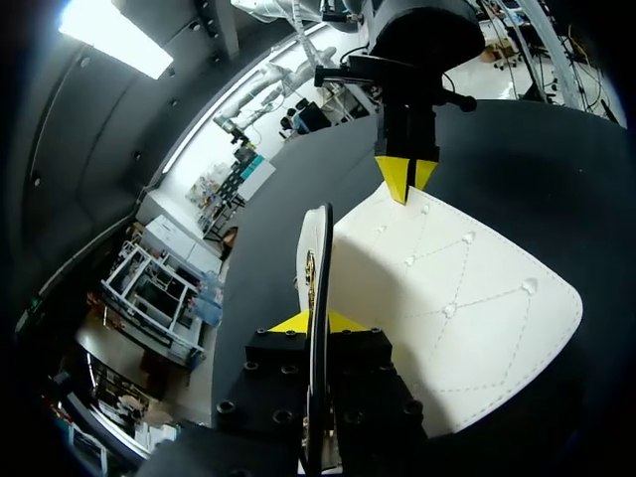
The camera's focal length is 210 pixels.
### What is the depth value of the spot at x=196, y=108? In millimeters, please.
Maybe 4094 mm.

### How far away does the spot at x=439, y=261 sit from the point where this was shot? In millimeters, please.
It's 116 mm away.

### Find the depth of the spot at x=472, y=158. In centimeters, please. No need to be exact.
It's about 19 cm away.

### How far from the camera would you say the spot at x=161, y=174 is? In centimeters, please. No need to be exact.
It's about 436 cm away.

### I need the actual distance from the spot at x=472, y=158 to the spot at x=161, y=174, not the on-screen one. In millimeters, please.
~6276 mm

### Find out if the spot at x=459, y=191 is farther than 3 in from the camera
yes

